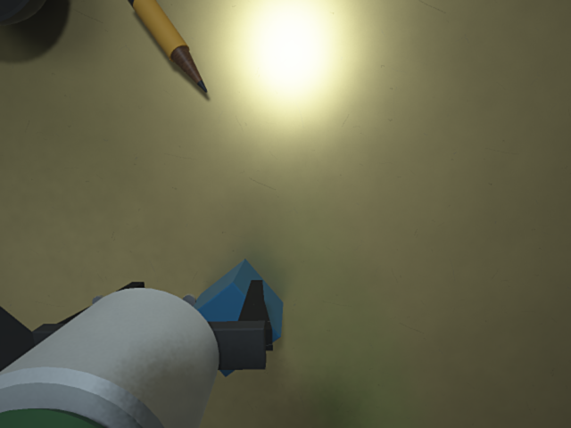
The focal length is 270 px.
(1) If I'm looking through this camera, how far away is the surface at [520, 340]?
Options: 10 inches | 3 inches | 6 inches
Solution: 10 inches
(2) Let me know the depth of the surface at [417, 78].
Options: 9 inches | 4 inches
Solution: 9 inches
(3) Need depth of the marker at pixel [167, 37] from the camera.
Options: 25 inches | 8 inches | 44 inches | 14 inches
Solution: 8 inches
